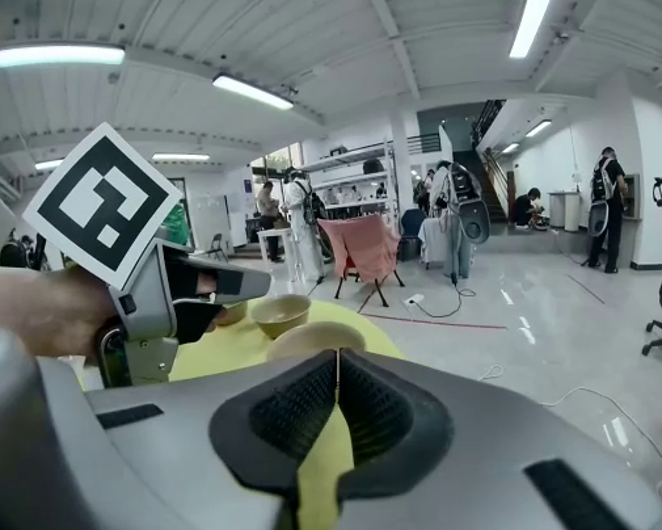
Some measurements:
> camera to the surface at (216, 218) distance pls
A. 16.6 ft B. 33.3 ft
A
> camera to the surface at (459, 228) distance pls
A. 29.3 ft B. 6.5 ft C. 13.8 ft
B
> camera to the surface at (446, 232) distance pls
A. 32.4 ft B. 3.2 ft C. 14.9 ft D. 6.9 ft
D
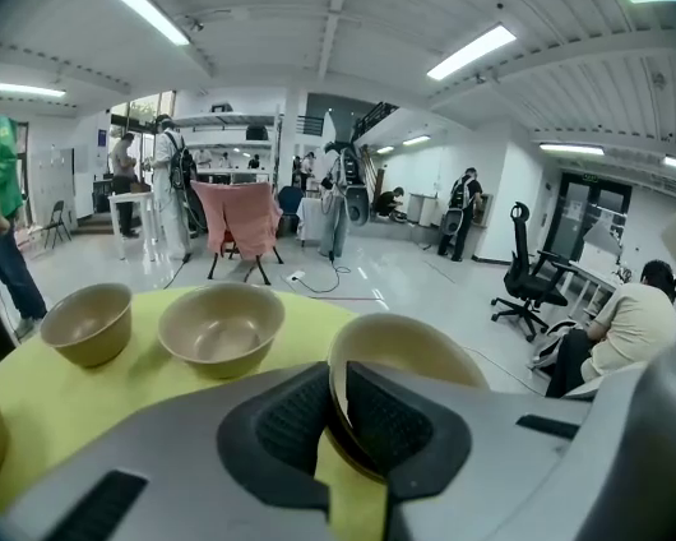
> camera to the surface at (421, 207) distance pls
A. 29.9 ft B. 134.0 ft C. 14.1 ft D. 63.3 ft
C
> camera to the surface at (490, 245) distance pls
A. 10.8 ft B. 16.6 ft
A
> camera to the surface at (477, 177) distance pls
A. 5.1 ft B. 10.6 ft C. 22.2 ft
B
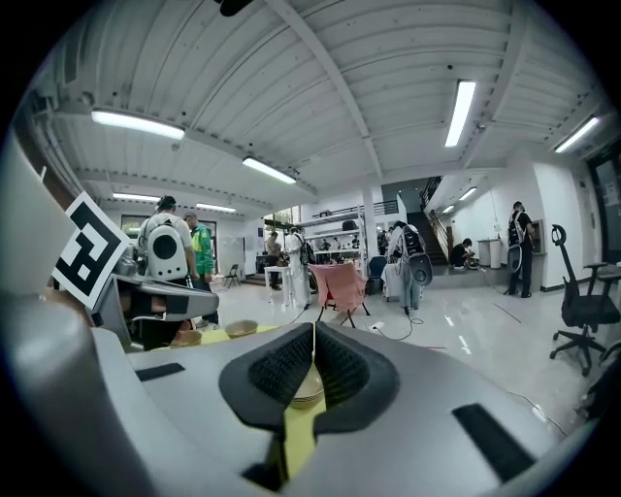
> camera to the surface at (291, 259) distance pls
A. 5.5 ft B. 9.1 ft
B
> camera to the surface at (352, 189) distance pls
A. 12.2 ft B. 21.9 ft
A
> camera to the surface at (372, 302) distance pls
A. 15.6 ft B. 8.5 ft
B
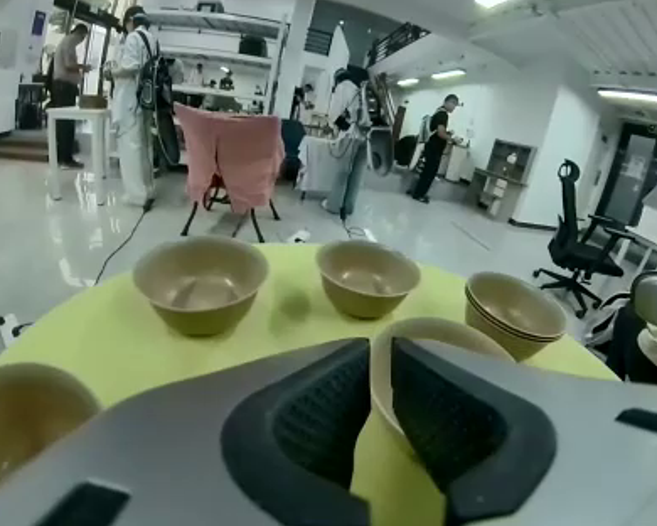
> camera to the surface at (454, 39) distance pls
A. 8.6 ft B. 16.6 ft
A
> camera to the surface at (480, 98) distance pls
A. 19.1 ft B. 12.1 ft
B
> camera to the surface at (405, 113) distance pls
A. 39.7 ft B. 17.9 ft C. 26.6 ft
B
